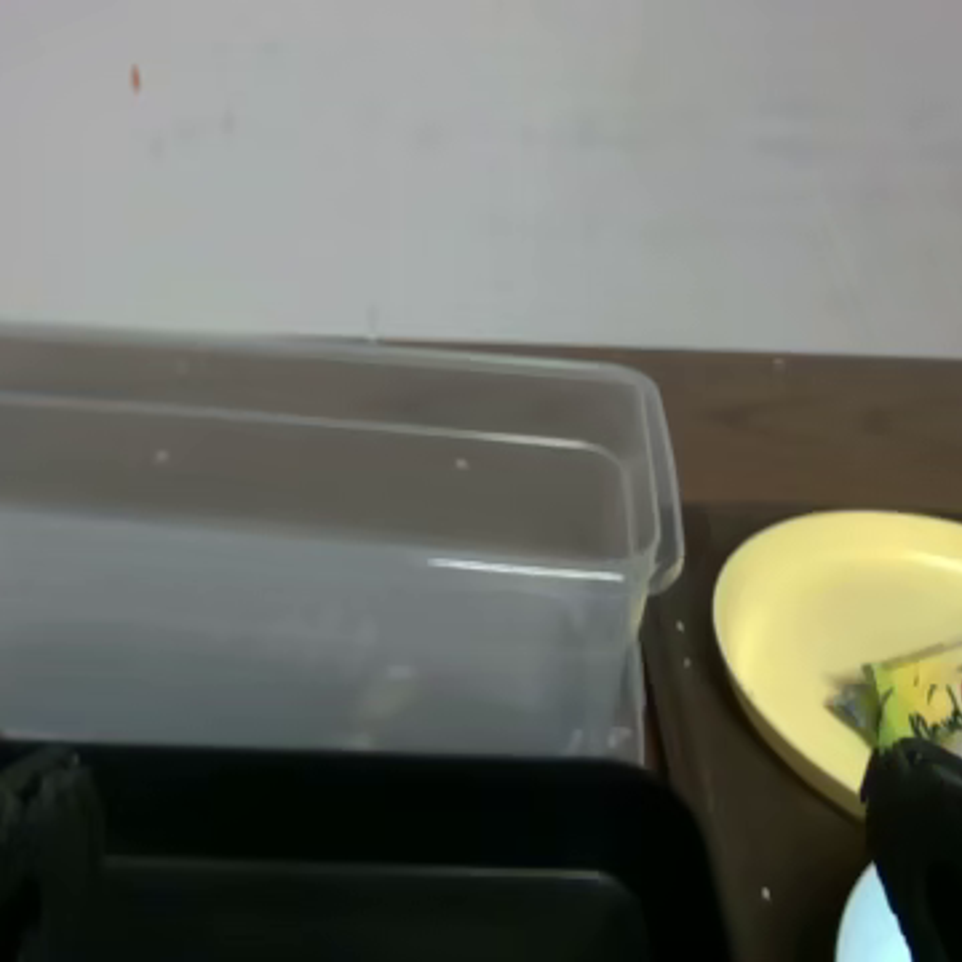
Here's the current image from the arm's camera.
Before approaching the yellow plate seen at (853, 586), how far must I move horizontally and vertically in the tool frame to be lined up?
It's 6.5 inches to the right and 5.4 inches down in the gripper's frame.

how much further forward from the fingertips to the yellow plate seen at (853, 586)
9.9 inches or so.

